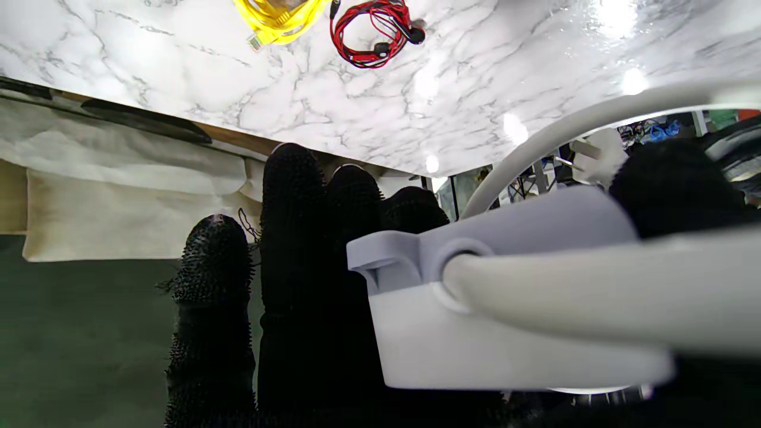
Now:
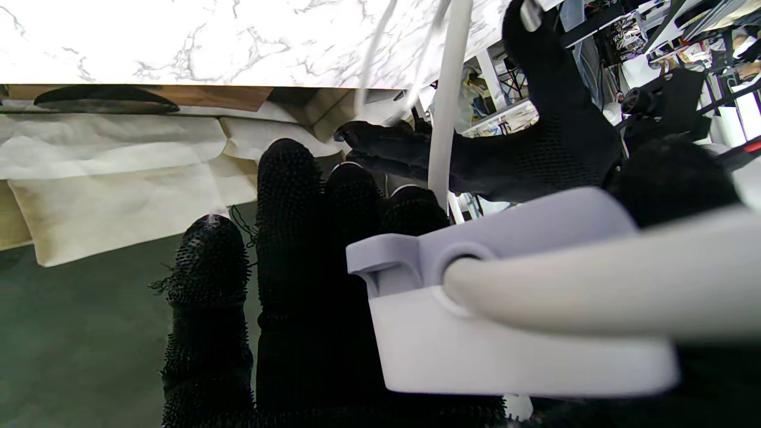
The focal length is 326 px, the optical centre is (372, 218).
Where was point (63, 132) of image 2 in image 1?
[97, 137]
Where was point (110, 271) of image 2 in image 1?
[89, 281]
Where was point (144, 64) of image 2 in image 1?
[199, 105]
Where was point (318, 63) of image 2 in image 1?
[353, 139]
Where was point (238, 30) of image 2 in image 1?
[293, 98]
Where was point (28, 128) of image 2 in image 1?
[66, 126]
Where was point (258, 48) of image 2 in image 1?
[305, 116]
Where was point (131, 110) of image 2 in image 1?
[168, 133]
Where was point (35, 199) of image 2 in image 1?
[46, 192]
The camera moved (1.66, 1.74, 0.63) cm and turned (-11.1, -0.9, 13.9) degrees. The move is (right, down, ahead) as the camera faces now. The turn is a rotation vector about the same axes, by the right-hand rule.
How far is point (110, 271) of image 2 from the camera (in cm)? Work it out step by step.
Match in image 1: (89, 281)
Lens distortion: small
Without the rotation = (89, 281) rotated by (11.1, 0.9, -13.9) degrees = (123, 279)
Parallax in x = 123 − 110 = 13 px
Pixels from centre = 123 − 372 = -249 px
Depth = (focal length × move right − pixels from centre × move ahead) / parallax = (326 × 1.66 − (-249) × 0.63) / 13 = (541.16 − (-156.87)) / 13 = 698.03 / 13 = 53.7 cm
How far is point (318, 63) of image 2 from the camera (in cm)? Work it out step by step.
Match in image 1: (353, 139)
Lens distortion: small
Without the rotation = (353, 139) rotated by (11.1, 0.9, -13.9) degrees = (329, 76)
Parallax in y = 76 − 63 = 13 px
Pixels from centre = 76 − 218 = -142 px
Depth = (focal length × move down − pixels from centre × move ahead) / parallax = (326 × 1.74 − (-142) × 0.63) / 13 = (567.24 − (-89.46)) / 13 = 656.7 / 13 = 50.5 cm
